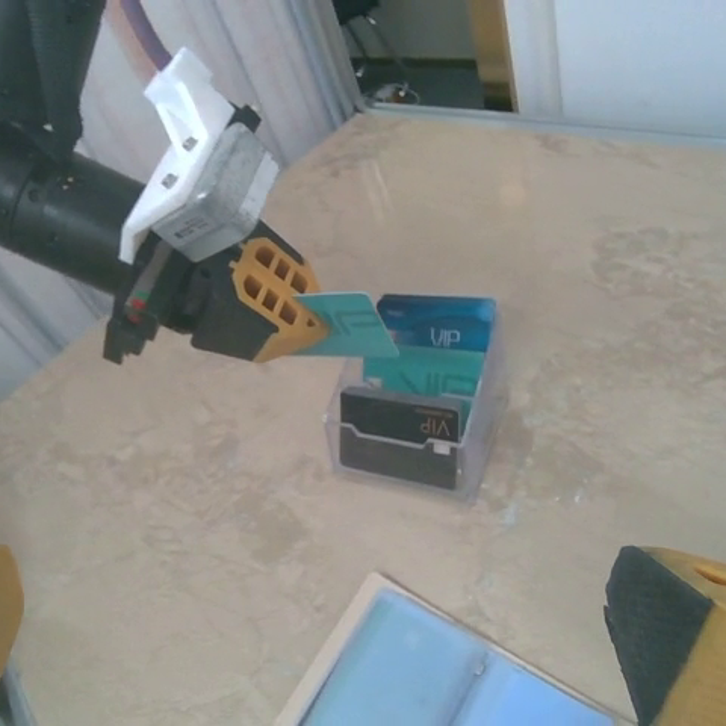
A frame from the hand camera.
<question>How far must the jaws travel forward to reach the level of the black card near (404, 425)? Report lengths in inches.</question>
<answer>10.6 in</answer>
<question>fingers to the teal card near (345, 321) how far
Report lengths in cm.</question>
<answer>21.7 cm</answer>
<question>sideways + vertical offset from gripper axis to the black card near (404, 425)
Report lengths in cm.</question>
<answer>Right: 5.8 cm and down: 14.7 cm</answer>
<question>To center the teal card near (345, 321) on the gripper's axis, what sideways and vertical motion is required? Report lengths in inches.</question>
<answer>Right: 0.6 in and down: 1.8 in</answer>
